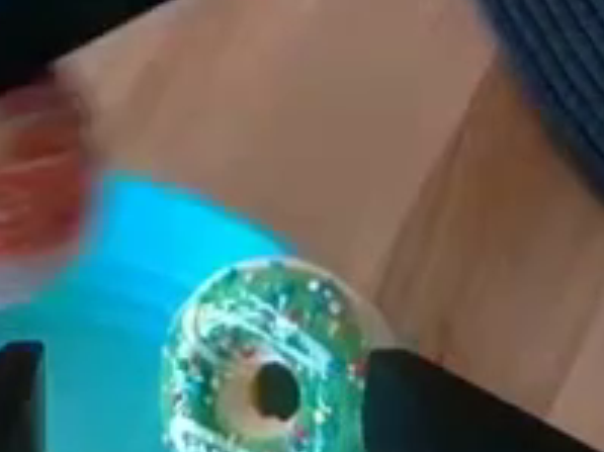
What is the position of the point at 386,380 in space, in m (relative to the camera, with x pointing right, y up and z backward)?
(0.008, -0.016, -0.103)

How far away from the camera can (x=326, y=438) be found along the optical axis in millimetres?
185

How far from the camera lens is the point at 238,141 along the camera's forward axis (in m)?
0.249

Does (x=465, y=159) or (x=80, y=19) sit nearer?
(x=80, y=19)

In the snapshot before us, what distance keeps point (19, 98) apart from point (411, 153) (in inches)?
4.79

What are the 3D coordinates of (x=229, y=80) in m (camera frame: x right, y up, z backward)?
(-0.019, 0.038, -0.256)

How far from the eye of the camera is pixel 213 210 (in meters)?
0.213

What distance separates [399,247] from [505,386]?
0.129ft

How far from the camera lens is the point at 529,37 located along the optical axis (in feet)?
0.860

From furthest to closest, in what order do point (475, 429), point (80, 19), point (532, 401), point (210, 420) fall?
point (532, 401)
point (210, 420)
point (80, 19)
point (475, 429)

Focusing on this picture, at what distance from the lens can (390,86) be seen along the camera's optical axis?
258 mm

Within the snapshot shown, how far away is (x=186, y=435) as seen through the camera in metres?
0.195

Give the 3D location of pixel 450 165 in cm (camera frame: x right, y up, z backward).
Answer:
(3.5, 1.5, -24.9)

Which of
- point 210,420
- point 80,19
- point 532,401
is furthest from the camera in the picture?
point 532,401

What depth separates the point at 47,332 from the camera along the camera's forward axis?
221mm

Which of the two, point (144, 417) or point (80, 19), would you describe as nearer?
point (80, 19)

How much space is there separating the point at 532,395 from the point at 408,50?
0.304 feet

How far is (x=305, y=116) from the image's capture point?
0.830 feet

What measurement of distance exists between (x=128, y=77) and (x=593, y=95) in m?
0.116

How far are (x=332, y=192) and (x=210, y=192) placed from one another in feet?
0.097

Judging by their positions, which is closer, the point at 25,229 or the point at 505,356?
the point at 25,229

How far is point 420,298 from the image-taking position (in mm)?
235

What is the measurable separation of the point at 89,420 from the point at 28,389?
130 mm
